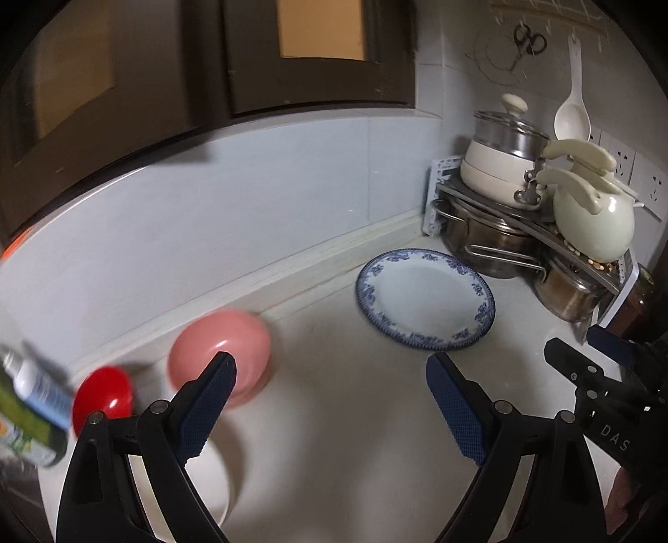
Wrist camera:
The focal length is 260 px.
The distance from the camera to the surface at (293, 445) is 222 millimetres.
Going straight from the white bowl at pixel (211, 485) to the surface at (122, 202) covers 305 millimetres.
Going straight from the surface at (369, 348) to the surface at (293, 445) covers 149 millimetres.
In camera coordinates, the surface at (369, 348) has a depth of 310 millimetres.
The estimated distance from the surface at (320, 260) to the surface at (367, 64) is 338 millimetres.
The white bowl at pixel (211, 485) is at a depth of 181 millimetres.
